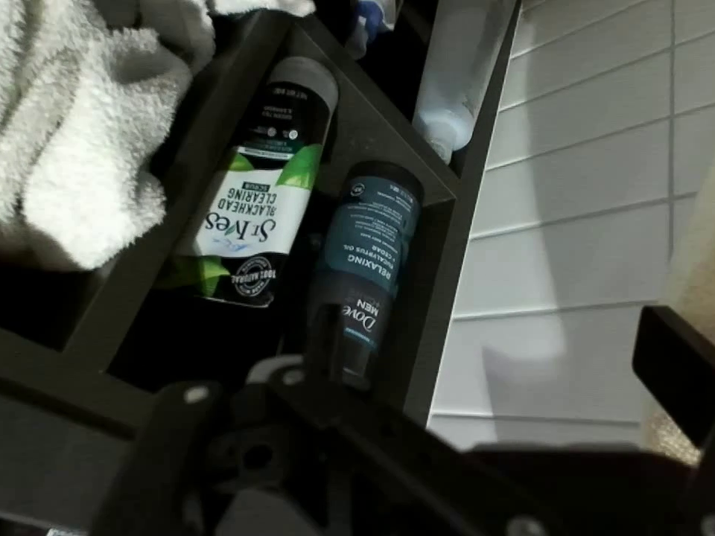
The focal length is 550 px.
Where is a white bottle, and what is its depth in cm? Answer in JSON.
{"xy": [471, 21], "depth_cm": 47.9}
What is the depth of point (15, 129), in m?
0.212
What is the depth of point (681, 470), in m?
0.090
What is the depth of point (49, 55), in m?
0.211
